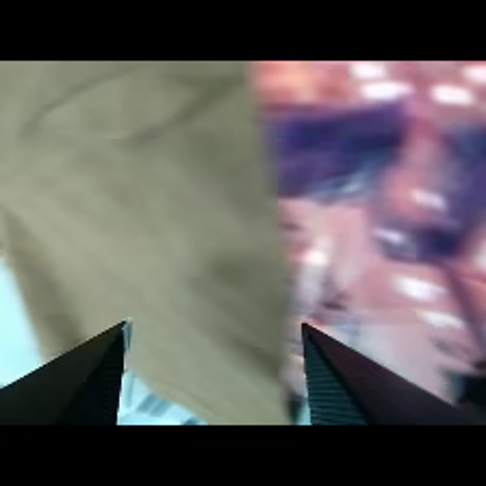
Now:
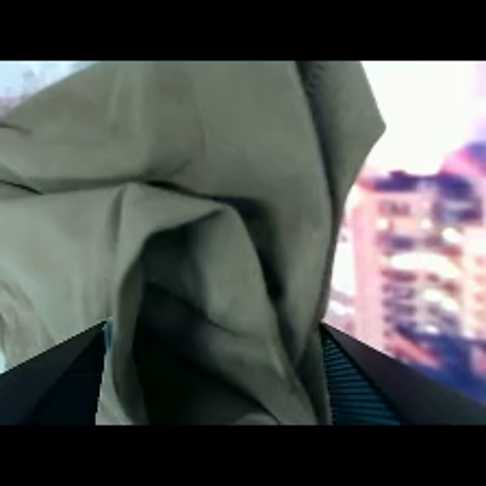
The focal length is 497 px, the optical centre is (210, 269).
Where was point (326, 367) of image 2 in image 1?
on the gripper
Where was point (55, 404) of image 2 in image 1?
on the gripper
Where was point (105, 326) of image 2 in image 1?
on the gripper
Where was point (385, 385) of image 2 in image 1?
on the gripper
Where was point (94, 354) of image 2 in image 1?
on the gripper
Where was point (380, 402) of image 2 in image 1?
on the gripper
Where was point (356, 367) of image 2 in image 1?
on the gripper
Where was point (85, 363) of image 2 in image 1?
on the gripper
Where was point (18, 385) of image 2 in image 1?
on the gripper
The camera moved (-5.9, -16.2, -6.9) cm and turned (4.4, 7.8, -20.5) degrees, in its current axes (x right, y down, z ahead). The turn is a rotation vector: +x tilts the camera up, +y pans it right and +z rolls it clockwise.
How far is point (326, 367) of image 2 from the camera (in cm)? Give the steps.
Match in image 1: it moves with the camera, so can't triangulate
Depth by eye ≈ 18.8 cm
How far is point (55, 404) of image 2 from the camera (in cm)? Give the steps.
Match in image 1: it moves with the camera, so can't triangulate
Depth by eye ≈ 14.5 cm
